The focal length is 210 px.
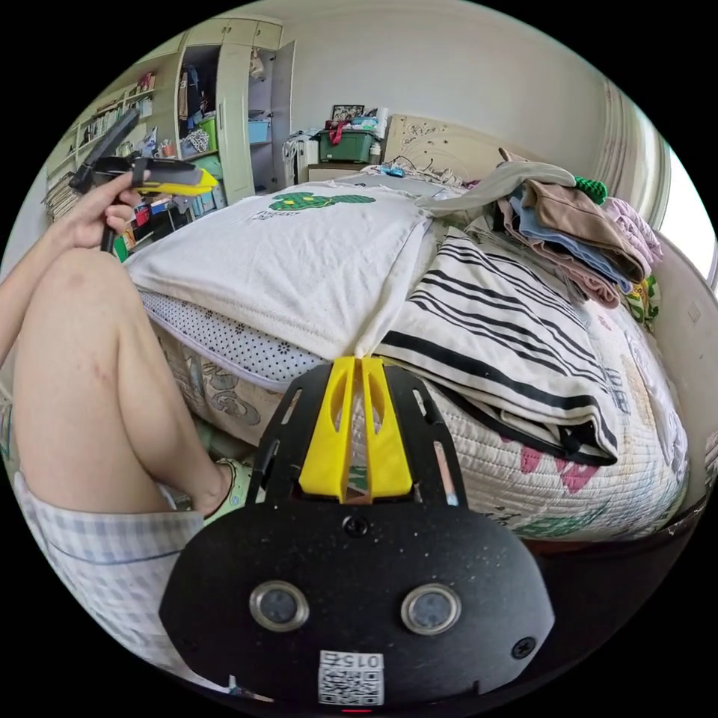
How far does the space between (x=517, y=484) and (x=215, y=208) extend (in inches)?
133.71

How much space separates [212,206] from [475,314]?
3207mm

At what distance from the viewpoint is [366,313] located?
0.214 meters

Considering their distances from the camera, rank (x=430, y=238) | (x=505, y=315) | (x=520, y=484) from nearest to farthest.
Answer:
(x=520, y=484), (x=505, y=315), (x=430, y=238)

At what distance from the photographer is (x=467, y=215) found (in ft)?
1.582

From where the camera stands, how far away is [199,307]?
0.762ft

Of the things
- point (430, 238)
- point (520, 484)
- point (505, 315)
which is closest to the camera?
point (520, 484)

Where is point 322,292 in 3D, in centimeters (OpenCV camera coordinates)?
(-3.7, -7.8, 22.3)

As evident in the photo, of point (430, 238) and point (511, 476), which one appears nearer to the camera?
point (511, 476)

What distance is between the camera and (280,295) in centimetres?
21.5

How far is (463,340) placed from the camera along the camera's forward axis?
19.8cm

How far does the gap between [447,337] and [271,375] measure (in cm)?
17.9

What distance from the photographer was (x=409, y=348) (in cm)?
19.7

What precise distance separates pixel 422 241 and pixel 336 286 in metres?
0.273

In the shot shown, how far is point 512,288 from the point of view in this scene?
0.897 ft

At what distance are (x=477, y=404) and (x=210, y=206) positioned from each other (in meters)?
3.263

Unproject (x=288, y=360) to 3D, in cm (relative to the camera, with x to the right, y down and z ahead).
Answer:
(-6.5, -0.3, 19.7)

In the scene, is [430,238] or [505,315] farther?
[430,238]

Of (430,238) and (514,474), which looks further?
(430,238)

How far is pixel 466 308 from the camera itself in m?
0.247

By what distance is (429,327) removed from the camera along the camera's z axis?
0.676 ft

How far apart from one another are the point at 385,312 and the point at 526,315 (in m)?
0.216

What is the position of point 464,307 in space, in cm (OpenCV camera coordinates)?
(14.2, -7.3, 24.8)
